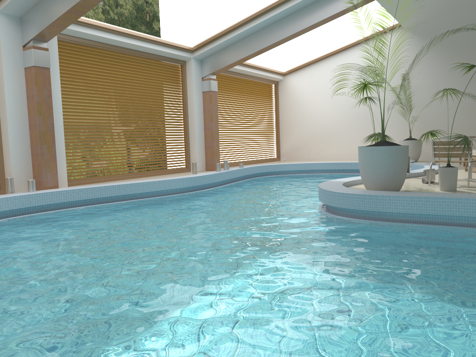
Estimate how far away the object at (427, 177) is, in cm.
667.6
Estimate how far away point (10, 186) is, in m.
6.752
